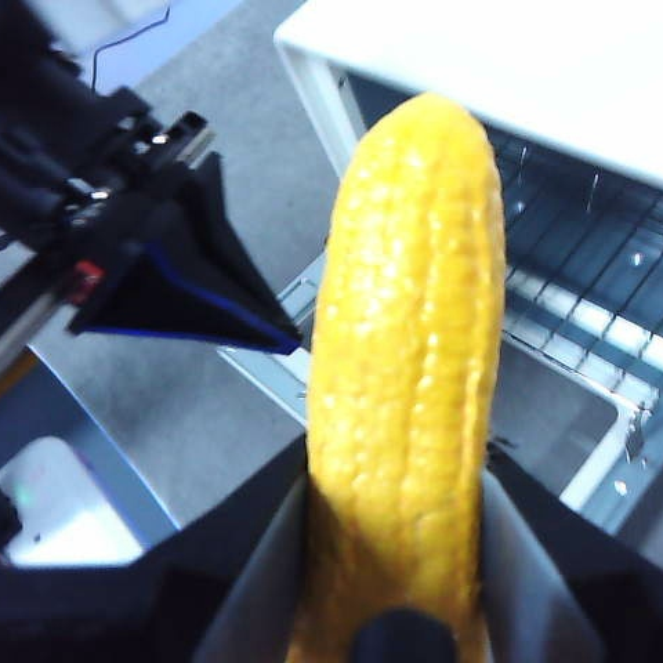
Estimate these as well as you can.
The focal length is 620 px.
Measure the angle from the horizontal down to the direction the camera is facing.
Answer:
53 deg
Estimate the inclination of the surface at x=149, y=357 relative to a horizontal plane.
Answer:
0 deg
